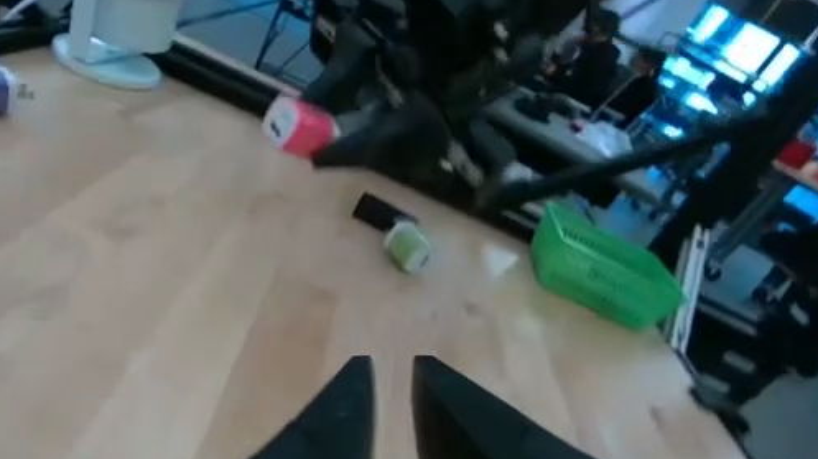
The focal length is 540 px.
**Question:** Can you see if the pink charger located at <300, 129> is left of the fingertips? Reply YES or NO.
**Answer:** YES.

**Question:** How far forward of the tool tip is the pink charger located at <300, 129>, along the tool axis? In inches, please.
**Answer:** The pink charger located at <300, 129> is 8.7 inches ahead.

